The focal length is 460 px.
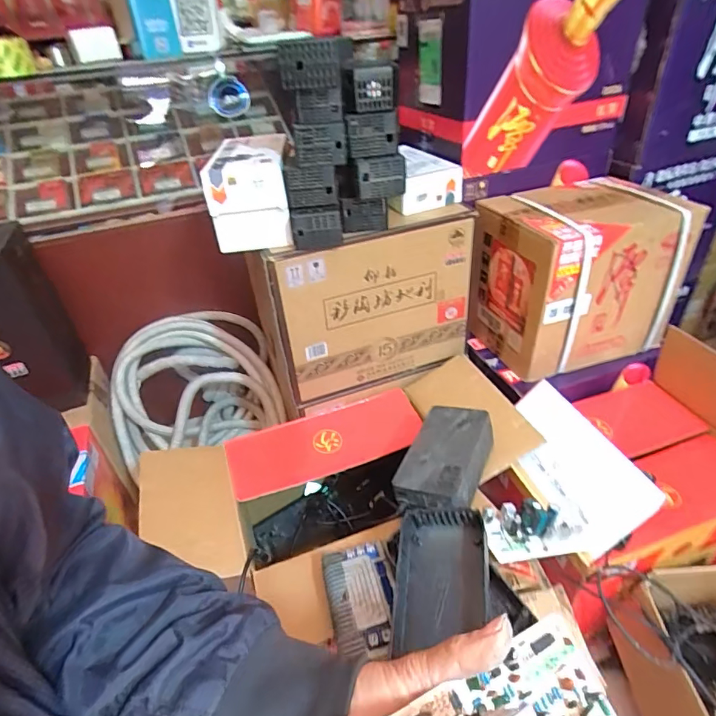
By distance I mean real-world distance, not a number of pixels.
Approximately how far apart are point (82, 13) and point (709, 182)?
6.408 ft

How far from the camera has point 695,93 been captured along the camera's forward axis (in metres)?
0.863

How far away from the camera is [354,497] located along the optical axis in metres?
0.968

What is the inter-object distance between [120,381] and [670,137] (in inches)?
48.87

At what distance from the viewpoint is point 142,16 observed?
83.3 centimetres

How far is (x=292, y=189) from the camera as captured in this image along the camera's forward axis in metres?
0.711

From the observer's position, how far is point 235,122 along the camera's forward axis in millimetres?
1078

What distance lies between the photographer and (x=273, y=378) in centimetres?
117.6

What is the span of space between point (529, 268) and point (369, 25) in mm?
570

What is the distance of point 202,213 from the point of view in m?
1.023

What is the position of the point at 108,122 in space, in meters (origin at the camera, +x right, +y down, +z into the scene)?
(-0.574, -0.540, 1.066)

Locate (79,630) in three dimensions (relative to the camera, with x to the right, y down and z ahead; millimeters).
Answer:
(-164, 161, 274)

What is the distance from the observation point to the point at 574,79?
81.7 centimetres

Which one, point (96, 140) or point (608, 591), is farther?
point (96, 140)

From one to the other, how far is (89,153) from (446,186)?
78.8 centimetres

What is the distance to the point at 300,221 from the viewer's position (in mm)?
719

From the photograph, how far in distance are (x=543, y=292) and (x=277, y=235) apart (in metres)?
0.449

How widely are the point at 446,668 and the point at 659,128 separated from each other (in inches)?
39.24

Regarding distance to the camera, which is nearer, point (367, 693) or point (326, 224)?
point (367, 693)

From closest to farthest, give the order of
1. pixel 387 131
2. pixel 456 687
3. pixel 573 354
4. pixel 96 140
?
1. pixel 456 687
2. pixel 387 131
3. pixel 573 354
4. pixel 96 140

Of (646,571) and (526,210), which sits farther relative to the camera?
(526,210)

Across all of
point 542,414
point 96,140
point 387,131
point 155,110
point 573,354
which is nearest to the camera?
point 387,131

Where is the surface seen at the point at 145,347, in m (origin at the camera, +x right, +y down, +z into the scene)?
(-0.494, -0.025, 1.078)
